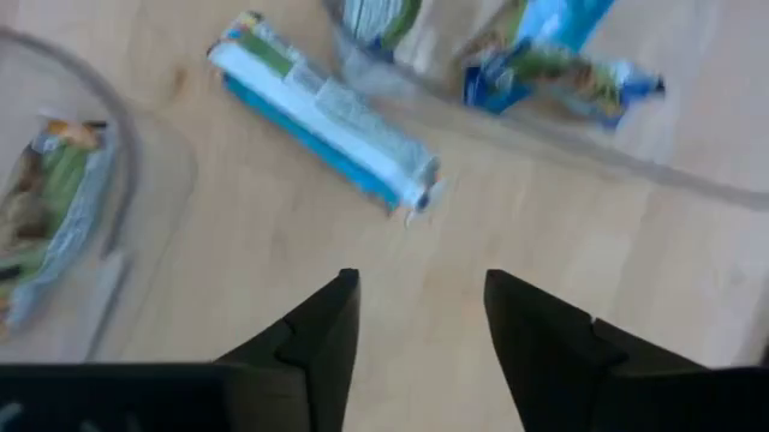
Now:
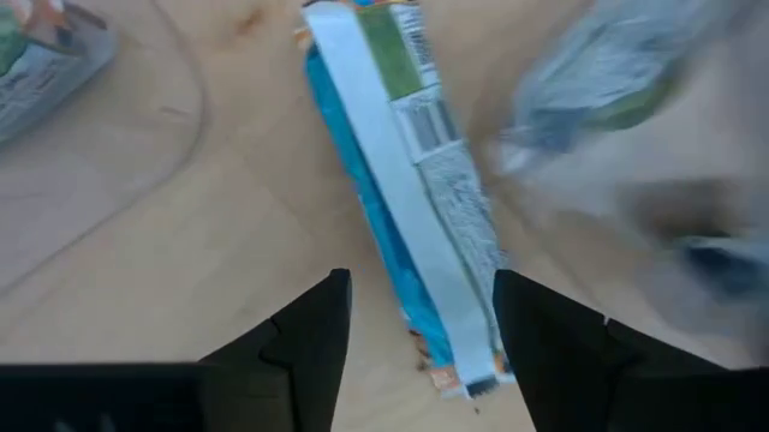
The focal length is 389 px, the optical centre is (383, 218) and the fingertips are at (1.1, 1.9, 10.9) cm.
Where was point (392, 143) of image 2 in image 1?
[298, 101]
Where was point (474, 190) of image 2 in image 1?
[354, 99]
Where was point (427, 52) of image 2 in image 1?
[285, 41]
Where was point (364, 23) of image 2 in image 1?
[246, 46]
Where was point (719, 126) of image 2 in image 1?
out of view
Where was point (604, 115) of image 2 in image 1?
[389, 35]
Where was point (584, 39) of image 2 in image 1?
out of view
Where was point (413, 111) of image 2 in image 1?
[297, 77]
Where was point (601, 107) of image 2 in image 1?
[385, 30]
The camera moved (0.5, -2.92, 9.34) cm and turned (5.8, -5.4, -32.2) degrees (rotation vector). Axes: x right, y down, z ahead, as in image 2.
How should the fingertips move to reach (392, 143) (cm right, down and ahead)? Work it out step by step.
Same point in image 1: (298, 101)
Lens distortion: small, but the point shifts too little to triangulate reliably
Estimated depth ~ 12.2 cm
Right of the camera = (x - centre x) * depth / focal length = (392 - 383) * 12.2 / 389 = 0.3 cm
Down from the camera = (y - centre y) * depth / focal length = (143 - 218) * 12.2 / 389 = -2.4 cm
From the fingertips = (right, down, depth) - fingertips = (0.3, -2.4, 12.2) - (1.1, 1.9, 10.9) = (-0.8, -4.3, 1.3) cm
Would closing now pinch that exact spot? no
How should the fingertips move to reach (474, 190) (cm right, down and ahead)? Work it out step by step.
Same point in image 1: (354, 99)
Lens distortion: small
Without the rotation = (354, 99) rotated by (-5.8, 5.4, 32.2) degrees = (445, 151)
Parallax in y = 151 - 190 = -39 px
Pixels from centre = 151 - 218 = -67 px
Depth = (focal length * move down - pixels from centre * move ahead) / parallax = (389 * (-2.92) - (-67) * 9.34) / (-39) = (-1135.88 - (-625.78)) / (-39) = -510.1 / (-39) = 13.1 cm
Right of the camera = (x - centre x) * depth / focal length = (474 - 383) * 13.1 / 389 = 3.1 cm
Down from the camera = (y - centre y) * depth / focal length = (190 - 218) * 13.1 / 389 = -0.9 cm
From the fingertips = (right, down, depth) - fingertips = (3.1, -0.9, 13.1) - (1.1, 1.9, 10.9) = (2.0, -2.8, 2.2) cm
Would closing now pinch that exact spot? no
